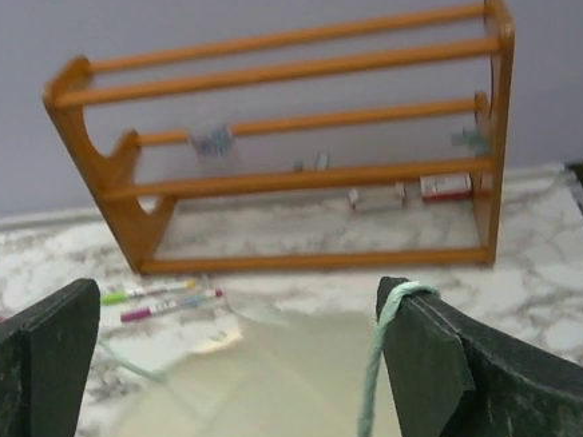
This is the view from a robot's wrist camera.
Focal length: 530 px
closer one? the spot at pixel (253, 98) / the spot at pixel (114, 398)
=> the spot at pixel (114, 398)
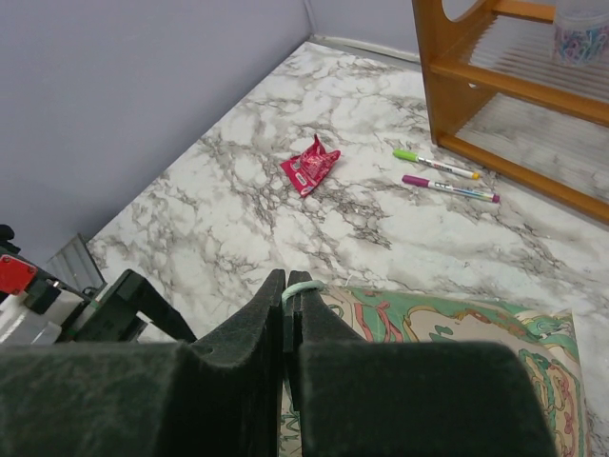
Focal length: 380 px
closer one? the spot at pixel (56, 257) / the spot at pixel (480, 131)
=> the spot at pixel (480, 131)
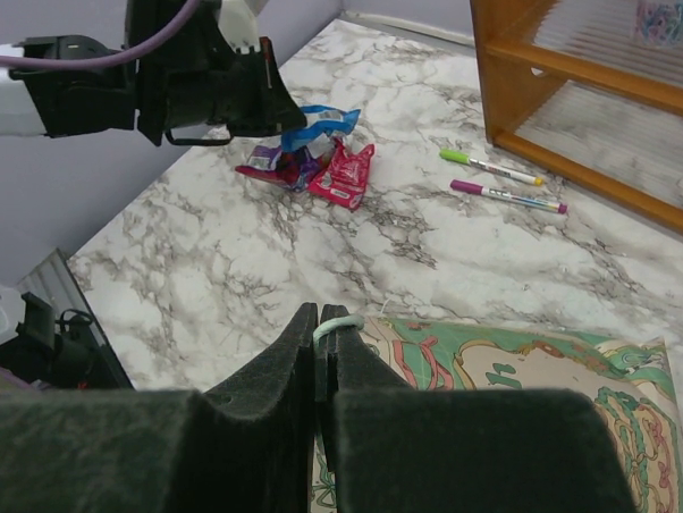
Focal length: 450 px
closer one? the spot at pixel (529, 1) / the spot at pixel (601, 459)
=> the spot at pixel (601, 459)
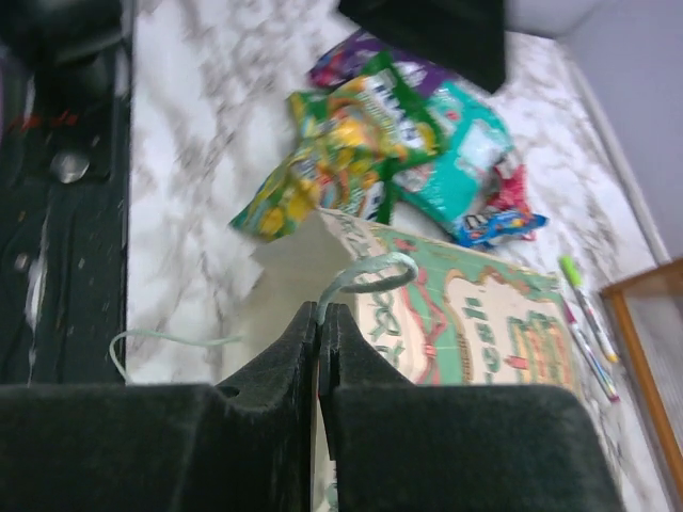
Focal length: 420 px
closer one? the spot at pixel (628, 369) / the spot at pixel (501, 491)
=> the spot at pixel (501, 491)
